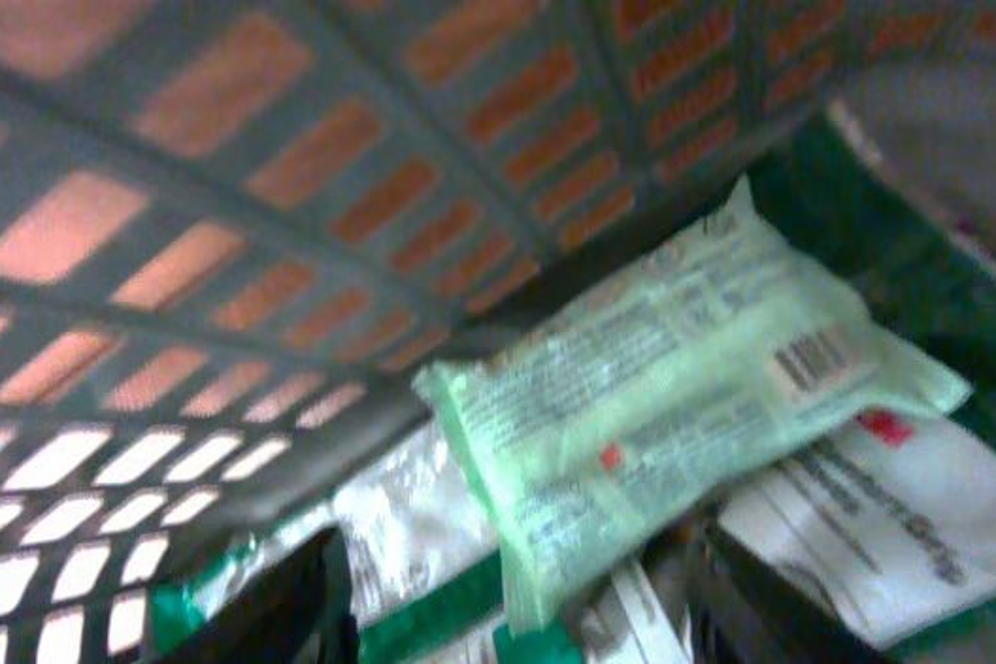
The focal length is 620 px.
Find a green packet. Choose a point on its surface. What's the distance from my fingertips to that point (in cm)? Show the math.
Where the fingertips would meet: at (516, 556), depth: about 9.5 cm
Green packet: at (719, 355), depth: about 16.3 cm
Ahead = object depth - fingertip depth = 16.3 - 9.5 = 6.8 cm
Right of the fingertips: about 5.3 cm
Down from the fingertips: about -3.0 cm
Distance = sqrt(ahead^2 + right^2 + down^2) = sqrt(6.8^2 + 5.3^2 + (-3.0)^2) = 9.1 cm
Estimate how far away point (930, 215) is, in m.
0.182
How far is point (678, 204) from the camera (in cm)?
20.1
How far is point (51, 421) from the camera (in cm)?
14.5
